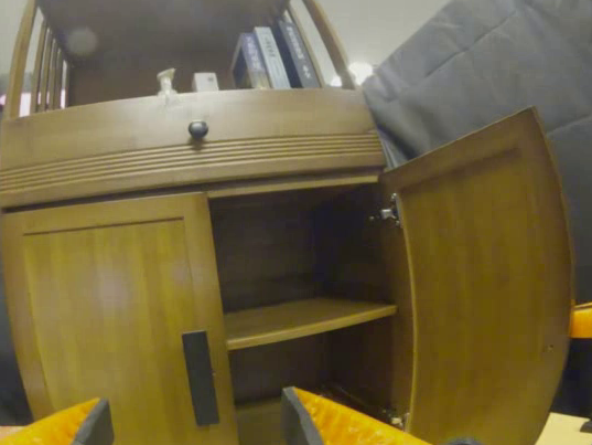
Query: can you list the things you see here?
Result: wooden cabinet, drawer, open door, shelves, books, knob, handle, grey fabric, orange gripper fingers
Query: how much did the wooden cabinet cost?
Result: can't tell from a photo
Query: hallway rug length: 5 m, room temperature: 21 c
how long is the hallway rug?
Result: the hallway rug is 5 m long.
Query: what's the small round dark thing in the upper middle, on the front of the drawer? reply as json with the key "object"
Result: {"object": "drawer knob"}
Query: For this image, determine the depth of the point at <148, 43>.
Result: 0.878 metres or so.
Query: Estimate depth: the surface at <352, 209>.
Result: That's 0.749 metres.
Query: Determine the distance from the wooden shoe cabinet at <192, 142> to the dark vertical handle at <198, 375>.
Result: ~0.390 metres
